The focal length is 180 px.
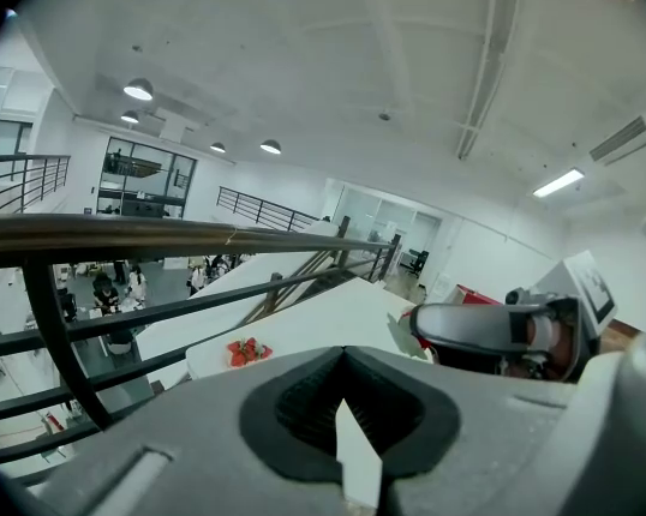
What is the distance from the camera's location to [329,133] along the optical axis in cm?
474.4

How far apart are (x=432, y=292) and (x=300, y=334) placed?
3665 mm

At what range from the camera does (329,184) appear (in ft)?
17.405

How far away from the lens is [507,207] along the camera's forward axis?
8.983 feet

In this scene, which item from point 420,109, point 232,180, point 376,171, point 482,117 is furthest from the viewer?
point 232,180

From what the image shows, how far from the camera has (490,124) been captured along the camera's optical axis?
179.5 centimetres

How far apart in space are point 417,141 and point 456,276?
11.070ft

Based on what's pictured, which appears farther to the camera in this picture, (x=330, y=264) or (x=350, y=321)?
(x=330, y=264)

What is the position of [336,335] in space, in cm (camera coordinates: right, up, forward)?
(4.5, -27.3, 60.5)

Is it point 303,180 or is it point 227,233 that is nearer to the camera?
point 227,233

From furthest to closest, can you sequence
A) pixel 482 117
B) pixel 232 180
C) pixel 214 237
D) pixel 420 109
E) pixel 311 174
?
pixel 232 180
pixel 311 174
pixel 420 109
pixel 482 117
pixel 214 237

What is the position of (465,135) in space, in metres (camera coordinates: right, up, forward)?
(2.565, 2.324, 2.374)

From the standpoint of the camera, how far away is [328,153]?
480.9 centimetres

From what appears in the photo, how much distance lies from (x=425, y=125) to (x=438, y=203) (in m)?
1.731

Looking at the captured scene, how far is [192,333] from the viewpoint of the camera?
6.702 feet

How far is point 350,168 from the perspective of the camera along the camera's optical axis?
4561 millimetres

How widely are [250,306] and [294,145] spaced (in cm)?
503.7

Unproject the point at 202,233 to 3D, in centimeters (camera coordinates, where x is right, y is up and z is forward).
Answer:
(-29.5, 6.0, 40.6)

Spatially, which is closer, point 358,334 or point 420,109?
point 358,334

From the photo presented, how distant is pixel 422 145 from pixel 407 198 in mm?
1404

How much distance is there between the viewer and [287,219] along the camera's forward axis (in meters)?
5.957

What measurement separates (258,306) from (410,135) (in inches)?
193.61

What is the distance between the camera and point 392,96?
2538 millimetres
